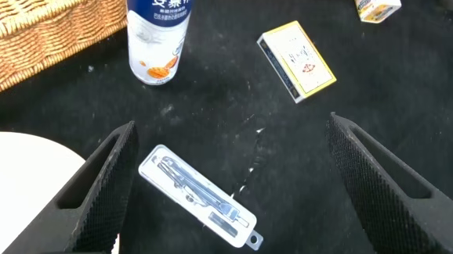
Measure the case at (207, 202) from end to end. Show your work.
Actual span ≈ 12.7 cm
Endpoints: (147, 156), (251, 237)
Span in pixels = √((251 - 147)² + (237 - 156)²) = 132 px
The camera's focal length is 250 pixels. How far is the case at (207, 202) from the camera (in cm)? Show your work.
Distance from the camera = focal length · actual span / span in pixels = 250 · 12.7 / 132 = 24.1 cm
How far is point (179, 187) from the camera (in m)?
0.242
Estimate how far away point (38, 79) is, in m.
0.246
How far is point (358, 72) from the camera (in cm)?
36.4
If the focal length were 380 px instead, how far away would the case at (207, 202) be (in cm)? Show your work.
Distance from the camera = focal length · actual span / span in pixels = 380 · 12.7 / 132 = 36.6 cm
